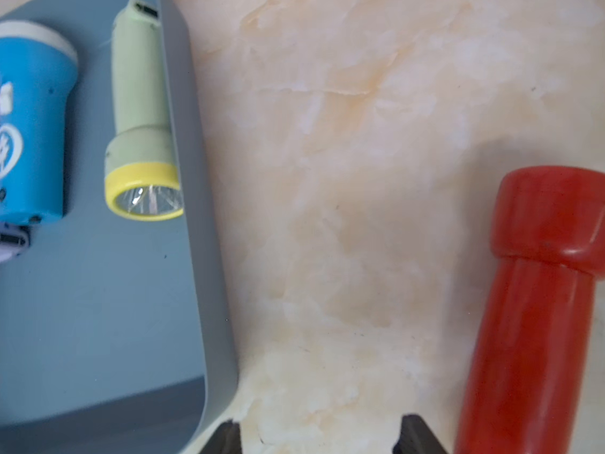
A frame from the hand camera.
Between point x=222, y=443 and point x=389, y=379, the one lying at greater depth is point x=389, y=379.
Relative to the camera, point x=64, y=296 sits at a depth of 9.4 inches.
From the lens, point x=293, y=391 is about 7.2 inches away.
